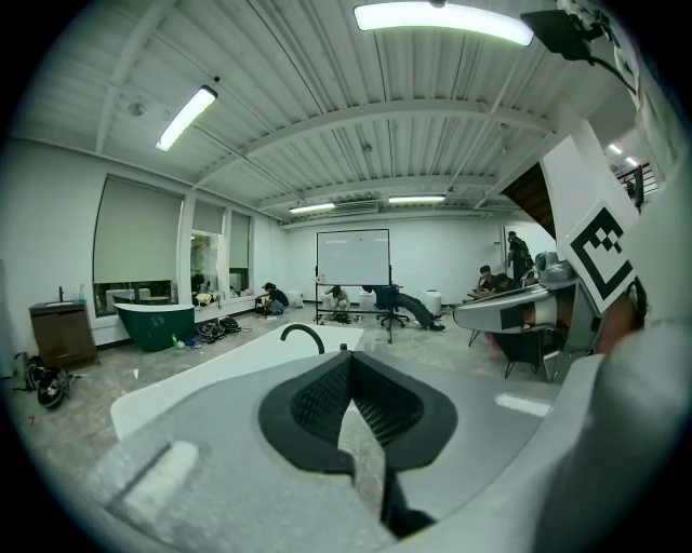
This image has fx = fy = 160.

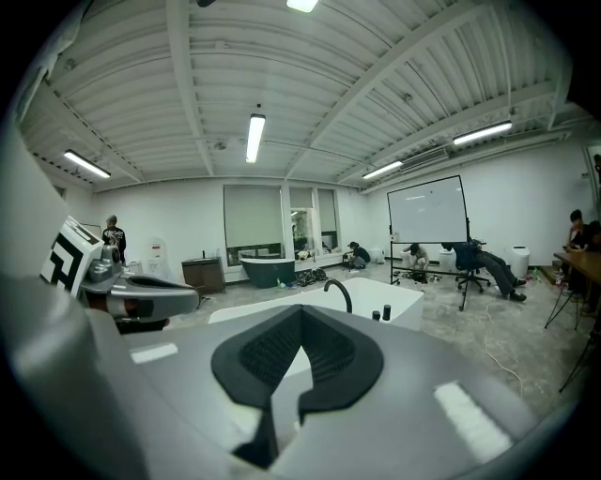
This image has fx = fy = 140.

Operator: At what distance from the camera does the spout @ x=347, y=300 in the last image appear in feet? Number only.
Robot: 1.8
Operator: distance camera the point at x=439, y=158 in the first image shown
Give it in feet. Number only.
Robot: 6.7
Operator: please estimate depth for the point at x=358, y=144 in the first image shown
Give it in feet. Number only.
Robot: 6.3
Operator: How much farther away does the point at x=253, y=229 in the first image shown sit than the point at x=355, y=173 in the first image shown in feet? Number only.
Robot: 3.4
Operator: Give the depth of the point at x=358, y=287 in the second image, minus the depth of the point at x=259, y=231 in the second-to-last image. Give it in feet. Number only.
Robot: -8.2
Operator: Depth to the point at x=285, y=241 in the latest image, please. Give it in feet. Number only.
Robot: 11.9
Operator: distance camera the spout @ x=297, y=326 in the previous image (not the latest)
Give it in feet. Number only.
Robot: 1.9
